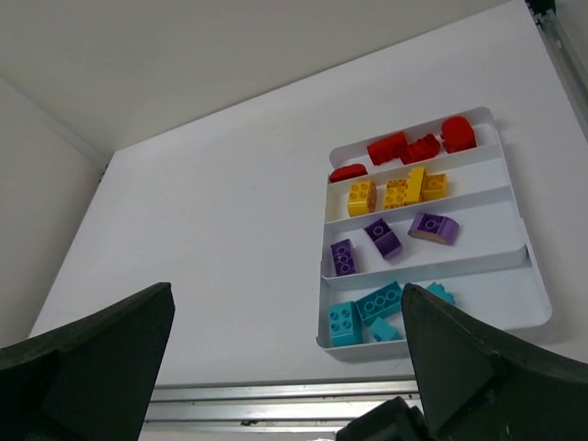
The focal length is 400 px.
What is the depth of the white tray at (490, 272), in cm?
53.3
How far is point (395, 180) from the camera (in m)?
0.617
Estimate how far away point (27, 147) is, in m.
1.026
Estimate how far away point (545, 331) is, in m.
0.432
